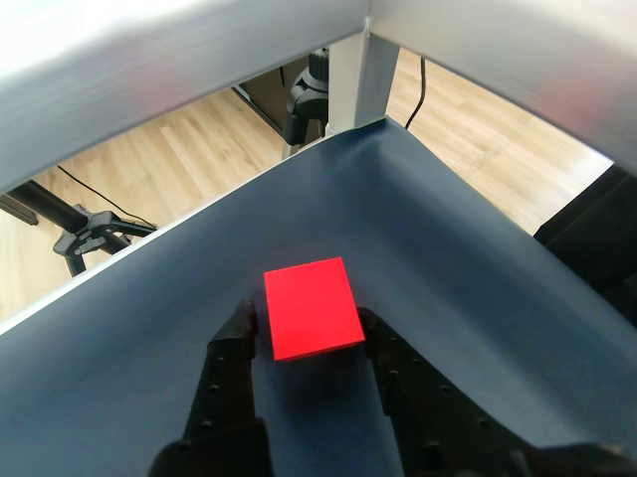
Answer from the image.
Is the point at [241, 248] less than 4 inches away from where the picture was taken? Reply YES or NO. NO
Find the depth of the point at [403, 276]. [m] approx. 0.151 metres
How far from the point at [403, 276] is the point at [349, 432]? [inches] approx. 3.4 inches
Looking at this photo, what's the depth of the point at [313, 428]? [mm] approx. 119 millimetres
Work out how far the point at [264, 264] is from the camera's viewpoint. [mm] approx. 158 millimetres
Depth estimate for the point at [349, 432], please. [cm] approx. 11.8 centimetres
